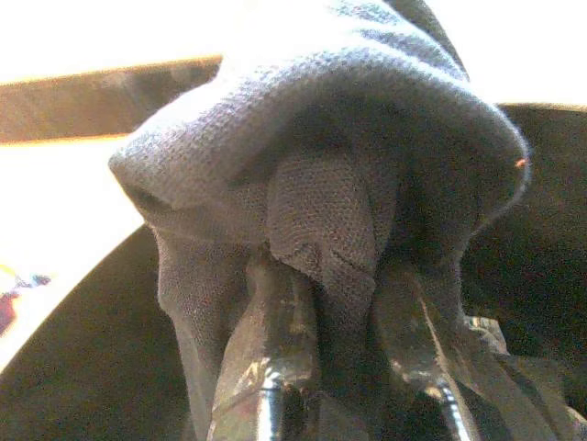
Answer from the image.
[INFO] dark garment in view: True.
